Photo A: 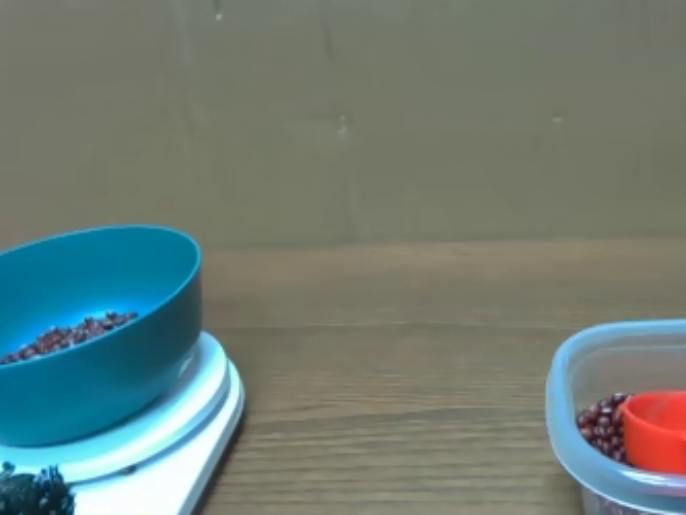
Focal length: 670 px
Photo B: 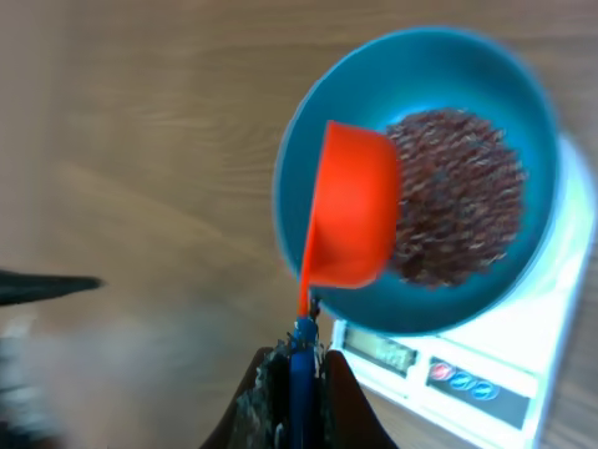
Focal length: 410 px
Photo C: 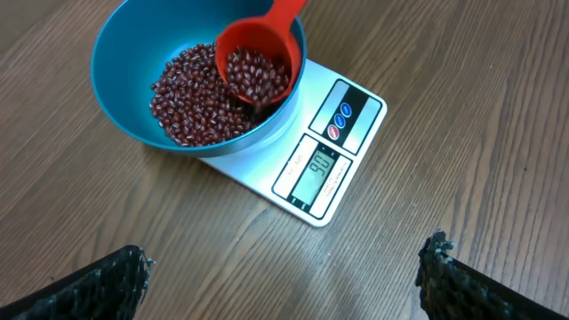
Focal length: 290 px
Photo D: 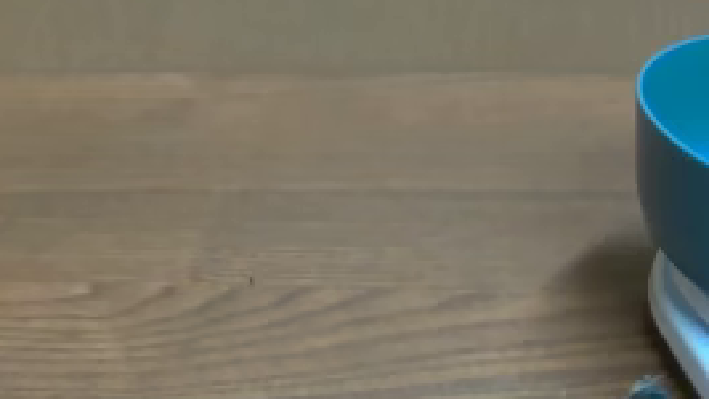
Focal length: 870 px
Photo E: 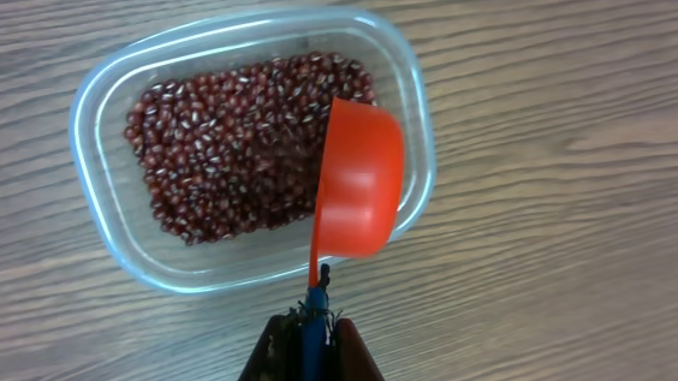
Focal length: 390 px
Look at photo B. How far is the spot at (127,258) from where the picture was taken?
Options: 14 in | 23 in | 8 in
23 in
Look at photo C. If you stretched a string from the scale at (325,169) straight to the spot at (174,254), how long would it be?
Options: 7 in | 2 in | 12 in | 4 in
7 in
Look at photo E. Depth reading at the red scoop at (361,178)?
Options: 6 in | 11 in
6 in
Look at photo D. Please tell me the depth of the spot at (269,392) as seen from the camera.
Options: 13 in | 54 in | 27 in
13 in
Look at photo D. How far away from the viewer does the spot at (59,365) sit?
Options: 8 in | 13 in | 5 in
13 in
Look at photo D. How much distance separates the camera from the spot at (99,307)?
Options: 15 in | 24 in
15 in
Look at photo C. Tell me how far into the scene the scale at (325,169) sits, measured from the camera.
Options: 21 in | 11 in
11 in
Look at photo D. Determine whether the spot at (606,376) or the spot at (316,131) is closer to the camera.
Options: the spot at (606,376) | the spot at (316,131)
the spot at (606,376)
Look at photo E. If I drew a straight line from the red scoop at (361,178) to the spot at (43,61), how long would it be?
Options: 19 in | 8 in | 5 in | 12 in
8 in
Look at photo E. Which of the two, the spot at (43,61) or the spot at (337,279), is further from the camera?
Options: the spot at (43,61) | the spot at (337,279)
the spot at (337,279)
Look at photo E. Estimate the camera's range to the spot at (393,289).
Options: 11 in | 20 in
11 in
